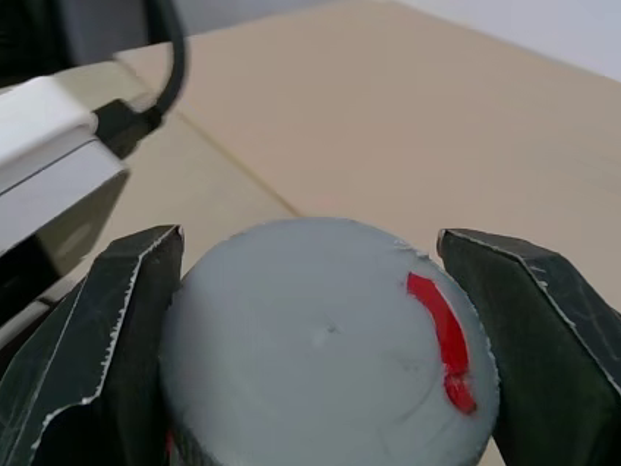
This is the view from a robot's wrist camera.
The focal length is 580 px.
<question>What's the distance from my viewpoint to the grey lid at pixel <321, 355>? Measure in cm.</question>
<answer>Roughly 7.5 cm</answer>
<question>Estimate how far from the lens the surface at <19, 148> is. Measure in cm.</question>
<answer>Roughly 10.6 cm</answer>
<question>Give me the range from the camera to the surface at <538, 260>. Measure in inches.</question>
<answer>Roughly 3.0 in</answer>
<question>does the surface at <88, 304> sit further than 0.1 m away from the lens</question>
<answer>No</answer>
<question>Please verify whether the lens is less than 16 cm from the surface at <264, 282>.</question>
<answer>Yes</answer>
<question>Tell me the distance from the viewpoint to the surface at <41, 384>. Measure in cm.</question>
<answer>Roughly 6.0 cm</answer>
